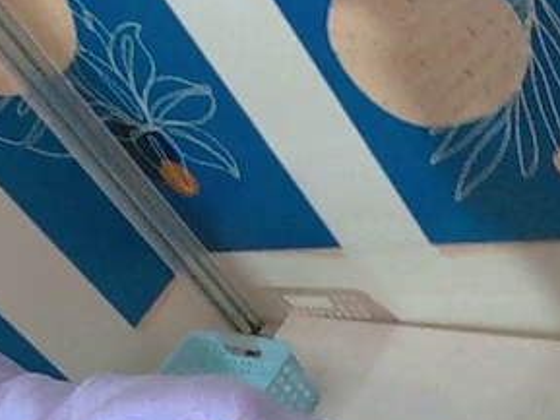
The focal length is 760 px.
1. Now find how far the surface at (553, 382) is from the surface at (159, 198). I need it in metres. Roughly is fine.
0.54
2. How far from the camera would you say the surface at (553, 382) is? I need it in metres. Roughly is fine.
0.74
3. What's the distance from my viewpoint to the surface at (37, 101)? I need it in metres. Roughly is fine.
0.93
